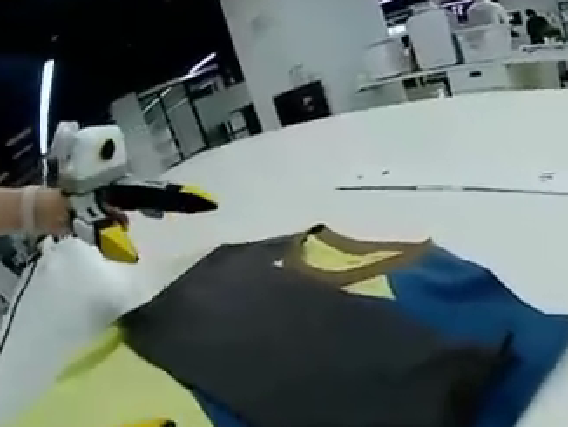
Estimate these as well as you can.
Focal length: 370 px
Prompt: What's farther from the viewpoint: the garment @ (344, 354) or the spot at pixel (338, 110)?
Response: Farther: the spot at pixel (338, 110)

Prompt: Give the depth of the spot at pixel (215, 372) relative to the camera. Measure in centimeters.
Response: That's 21.1 cm.

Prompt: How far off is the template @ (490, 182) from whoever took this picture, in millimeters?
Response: Somewhere near 313 mm.

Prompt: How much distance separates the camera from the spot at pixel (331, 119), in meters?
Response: Roughly 1.143 m from the viewpoint.

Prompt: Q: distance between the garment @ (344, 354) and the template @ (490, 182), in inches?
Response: roughly 9.4 in

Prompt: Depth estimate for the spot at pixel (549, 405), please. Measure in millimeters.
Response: The spot at pixel (549, 405) sits about 104 mm away.

